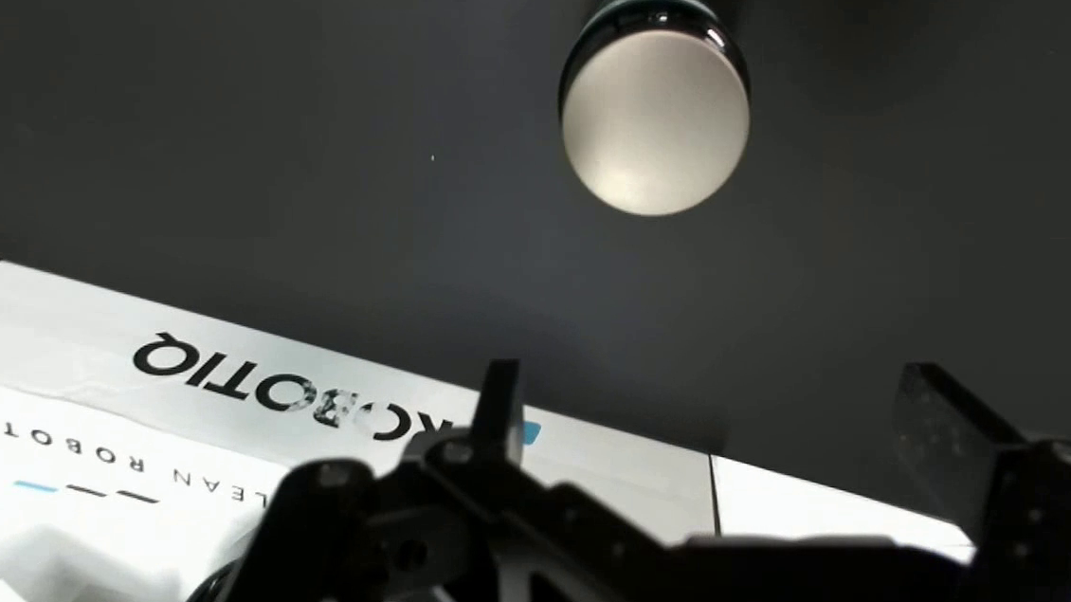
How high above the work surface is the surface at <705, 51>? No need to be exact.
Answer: 12 cm
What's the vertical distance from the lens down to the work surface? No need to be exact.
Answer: 32 cm
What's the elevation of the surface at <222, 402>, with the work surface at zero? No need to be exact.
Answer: 6 cm
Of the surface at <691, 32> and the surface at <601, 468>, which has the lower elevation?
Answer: the surface at <601, 468>
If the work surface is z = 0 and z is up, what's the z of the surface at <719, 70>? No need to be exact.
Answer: 12 cm
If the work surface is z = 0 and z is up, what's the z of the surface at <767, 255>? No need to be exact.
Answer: 0 cm
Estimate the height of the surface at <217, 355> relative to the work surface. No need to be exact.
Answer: 3 cm
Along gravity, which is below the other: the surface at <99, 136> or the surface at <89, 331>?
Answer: the surface at <99, 136>
